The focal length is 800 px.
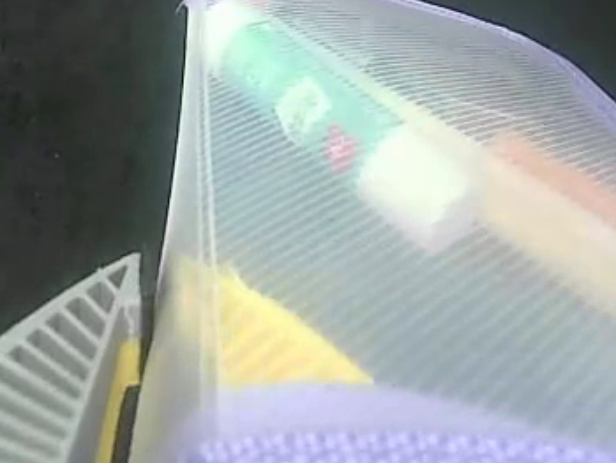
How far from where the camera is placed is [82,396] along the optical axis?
0.100 metres

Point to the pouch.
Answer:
(456, 299)

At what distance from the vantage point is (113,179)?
0.821 feet

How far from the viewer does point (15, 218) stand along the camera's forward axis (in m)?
0.246

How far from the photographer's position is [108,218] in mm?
251

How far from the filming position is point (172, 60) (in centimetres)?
25.0

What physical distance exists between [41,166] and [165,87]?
0.152 ft

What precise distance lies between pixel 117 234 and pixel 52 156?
0.032 meters

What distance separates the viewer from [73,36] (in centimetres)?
24.3

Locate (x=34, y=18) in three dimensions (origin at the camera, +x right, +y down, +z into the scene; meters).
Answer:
(-0.085, -0.066, 0.241)

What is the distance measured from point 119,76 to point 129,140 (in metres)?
0.020

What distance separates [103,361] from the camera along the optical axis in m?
0.107

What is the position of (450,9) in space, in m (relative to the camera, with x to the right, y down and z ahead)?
(0.047, -0.073, 0.263)

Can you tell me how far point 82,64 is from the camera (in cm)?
24.5
